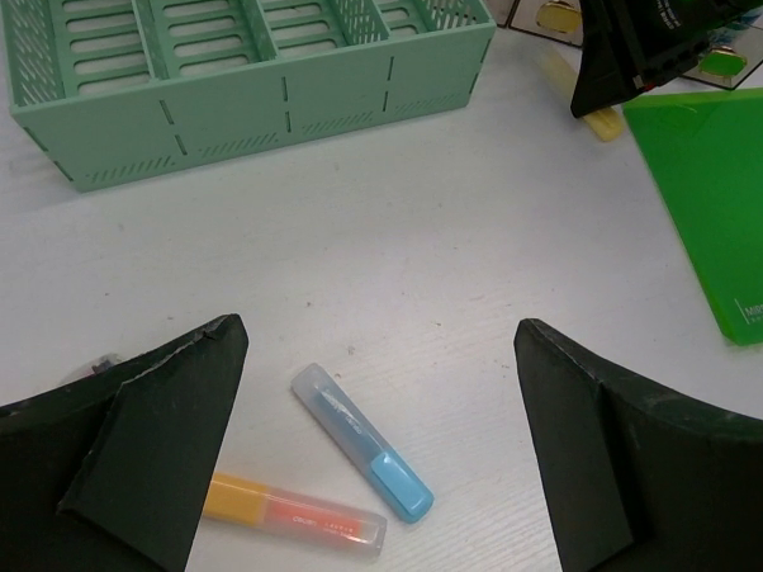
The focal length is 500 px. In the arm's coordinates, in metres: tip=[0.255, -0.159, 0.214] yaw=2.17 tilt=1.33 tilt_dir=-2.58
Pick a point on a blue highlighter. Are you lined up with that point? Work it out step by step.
Blue highlighter: pixel (361, 442)
Spot straight below the gripper: (344, 423)
Error right in the picture ≈ 0.012 m
Error up in the picture ≈ -0.012 m
Picture right, in the arm's axes = (cos(yaw), sin(yaw)) = (cos(2.17), sin(2.17)) = (-0.564, 0.826)
Picture up, in the arm's axes = (-sin(yaw), cos(yaw)) = (-0.826, -0.564)
Move = error right * picture right + error up * picture up = 0.012 * (-0.564, 0.826) + (-0.012) * (-0.826, -0.564) = (0.003, 0.017) m
New position = tip + move = (0.255, -0.159) + (0.003, 0.017) = (0.258, -0.142) m
Distance to move = sqrt(0.003^2 + 0.017^2) = 0.017 m
Lined up (within 0.02 m)? 0.017 < 0.02, so yes
